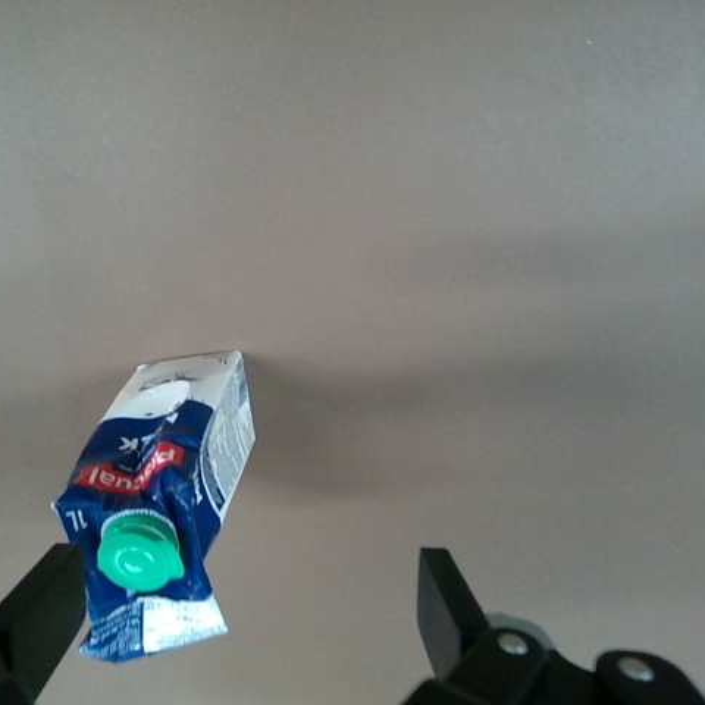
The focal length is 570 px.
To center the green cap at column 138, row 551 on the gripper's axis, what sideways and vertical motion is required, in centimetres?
left: 4.9 centimetres, down: 2.3 centimetres

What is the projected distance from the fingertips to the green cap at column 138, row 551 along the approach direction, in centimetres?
roughly 5.5 centimetres

